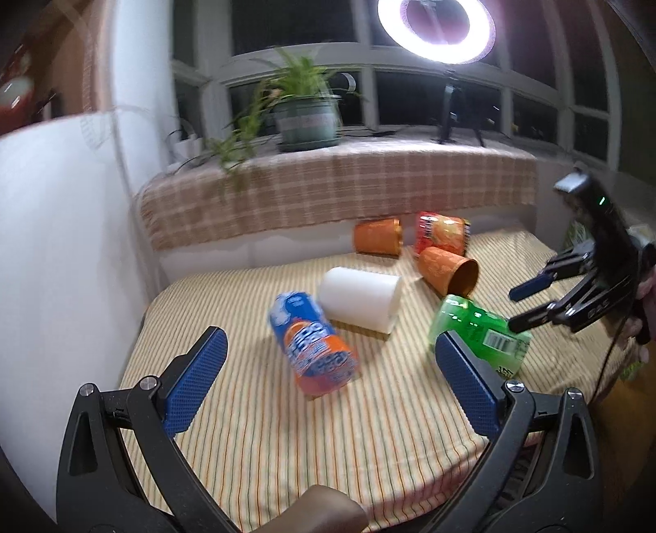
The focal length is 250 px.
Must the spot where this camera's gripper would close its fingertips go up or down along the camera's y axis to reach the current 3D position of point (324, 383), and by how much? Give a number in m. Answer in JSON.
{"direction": "down", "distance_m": 0.089}

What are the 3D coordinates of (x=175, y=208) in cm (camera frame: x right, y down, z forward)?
(-29.8, -9.9, 41.8)

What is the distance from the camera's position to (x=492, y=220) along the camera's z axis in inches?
20.23

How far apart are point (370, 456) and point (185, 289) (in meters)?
0.431

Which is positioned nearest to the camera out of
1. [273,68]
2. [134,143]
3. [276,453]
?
[276,453]

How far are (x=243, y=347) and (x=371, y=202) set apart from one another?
33.5 cm

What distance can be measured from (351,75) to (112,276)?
118.4 centimetres

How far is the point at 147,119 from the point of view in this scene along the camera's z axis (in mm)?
415

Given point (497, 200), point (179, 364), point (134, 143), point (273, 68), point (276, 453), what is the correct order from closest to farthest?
point (179, 364), point (276, 453), point (134, 143), point (497, 200), point (273, 68)

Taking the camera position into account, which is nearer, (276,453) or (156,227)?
(276,453)

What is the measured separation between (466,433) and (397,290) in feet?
0.613

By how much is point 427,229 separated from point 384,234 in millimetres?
77

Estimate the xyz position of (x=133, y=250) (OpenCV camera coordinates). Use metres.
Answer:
(-0.401, -0.020, 0.404)

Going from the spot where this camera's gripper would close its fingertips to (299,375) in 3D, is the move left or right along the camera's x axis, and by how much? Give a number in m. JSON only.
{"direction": "left", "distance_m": 0.027}

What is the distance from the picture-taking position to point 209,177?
1.329 feet

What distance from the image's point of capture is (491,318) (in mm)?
225

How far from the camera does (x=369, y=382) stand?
0.827ft

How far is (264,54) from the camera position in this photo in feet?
2.670

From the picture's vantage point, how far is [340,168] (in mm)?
428

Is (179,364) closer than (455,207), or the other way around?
(179,364)

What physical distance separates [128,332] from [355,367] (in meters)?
0.418

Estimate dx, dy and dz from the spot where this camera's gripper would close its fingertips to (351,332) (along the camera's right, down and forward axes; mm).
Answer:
(29, 59, 189)

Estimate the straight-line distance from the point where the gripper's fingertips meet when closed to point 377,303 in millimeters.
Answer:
158

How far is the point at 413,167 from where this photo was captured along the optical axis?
0.437 m

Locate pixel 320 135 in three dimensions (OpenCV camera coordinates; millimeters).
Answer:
(-18, -261, 487)

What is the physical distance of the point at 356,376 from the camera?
0.260 m
